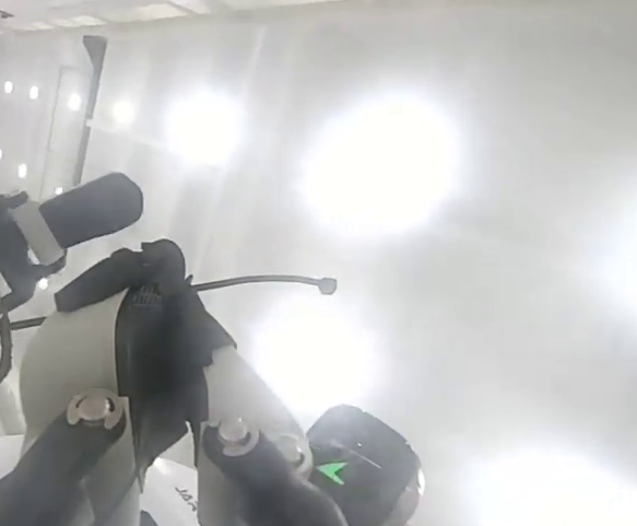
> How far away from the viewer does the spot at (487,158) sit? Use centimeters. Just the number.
379.6
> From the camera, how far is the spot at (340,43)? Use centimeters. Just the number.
442.6
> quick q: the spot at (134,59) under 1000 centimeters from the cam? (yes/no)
Yes.
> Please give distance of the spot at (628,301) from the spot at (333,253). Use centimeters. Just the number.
191.1
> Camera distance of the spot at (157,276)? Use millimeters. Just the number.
117
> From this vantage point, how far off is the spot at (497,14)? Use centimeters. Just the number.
380.7
